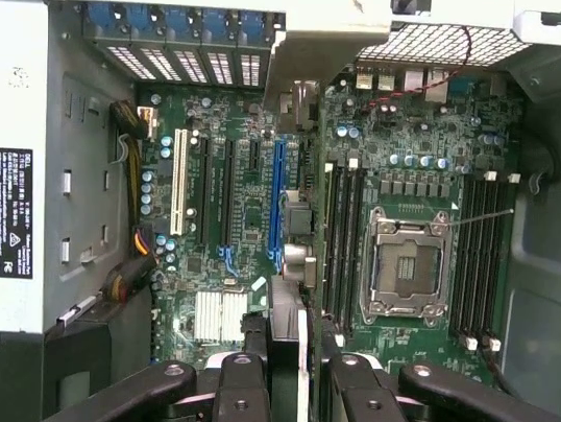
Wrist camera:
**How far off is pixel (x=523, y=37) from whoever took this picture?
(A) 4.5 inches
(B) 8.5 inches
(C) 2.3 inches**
B

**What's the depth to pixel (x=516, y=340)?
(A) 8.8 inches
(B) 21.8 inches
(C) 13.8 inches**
C

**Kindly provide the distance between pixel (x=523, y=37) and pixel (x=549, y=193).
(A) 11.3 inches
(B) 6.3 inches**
B

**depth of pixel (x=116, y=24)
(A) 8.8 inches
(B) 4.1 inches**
A

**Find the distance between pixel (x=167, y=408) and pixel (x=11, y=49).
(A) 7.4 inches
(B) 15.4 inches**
A

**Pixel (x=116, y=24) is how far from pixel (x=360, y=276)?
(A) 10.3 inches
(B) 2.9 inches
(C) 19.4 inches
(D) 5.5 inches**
A

